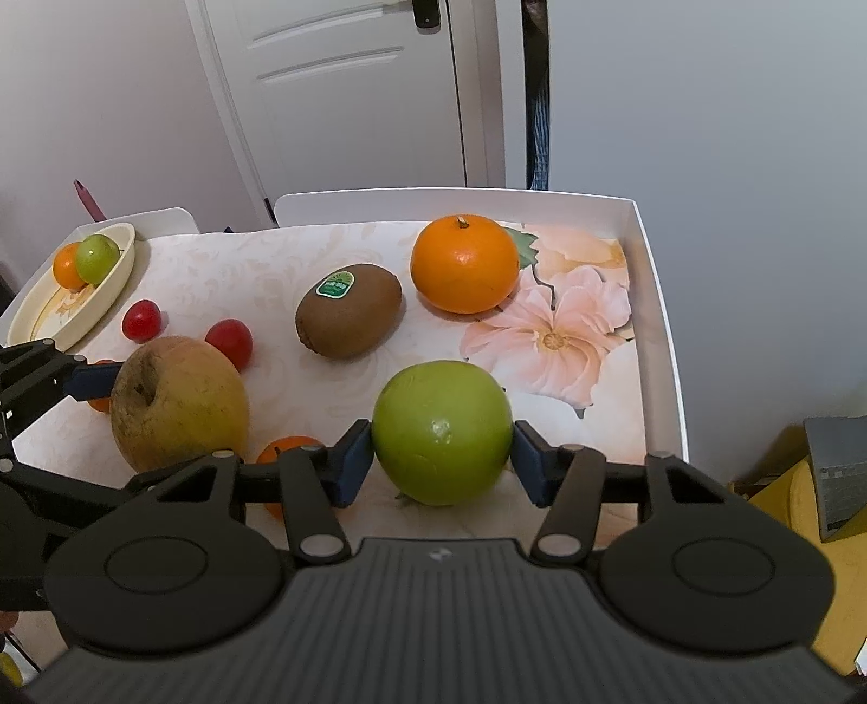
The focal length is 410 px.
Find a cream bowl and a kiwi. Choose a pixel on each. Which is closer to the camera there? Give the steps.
Cream bowl: pixel (109, 295), depth ≈ 27.5 cm
Kiwi: pixel (350, 309), depth ≈ 20.0 cm
Compare the depths: 20.0 < 27.5
Answer: kiwi
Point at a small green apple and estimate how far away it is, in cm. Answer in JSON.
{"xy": [96, 259], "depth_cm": 28.8}
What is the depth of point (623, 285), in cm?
22.2
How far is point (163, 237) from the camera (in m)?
0.350
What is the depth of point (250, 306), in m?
0.262
